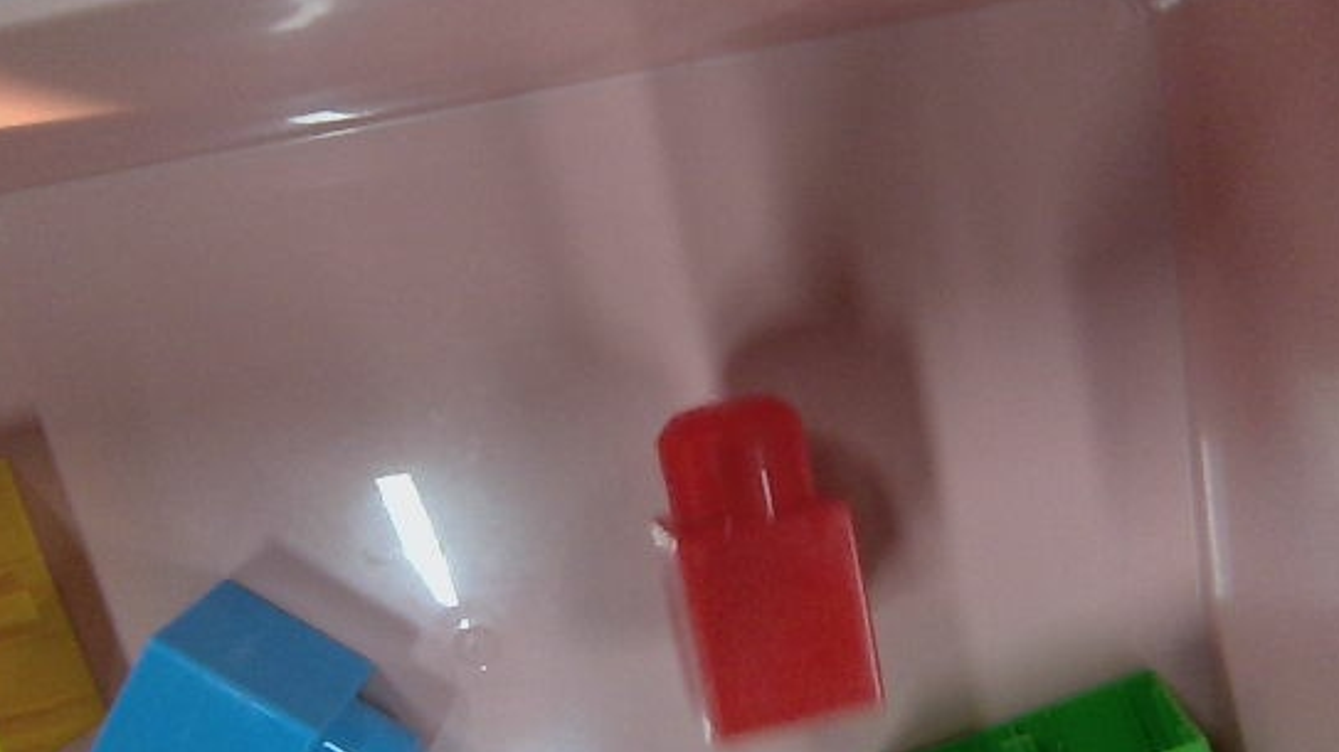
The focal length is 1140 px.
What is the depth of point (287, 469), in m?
0.242
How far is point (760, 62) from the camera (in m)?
0.217
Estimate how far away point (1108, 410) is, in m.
0.226
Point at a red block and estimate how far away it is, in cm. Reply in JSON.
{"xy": [768, 558], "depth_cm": 19.3}
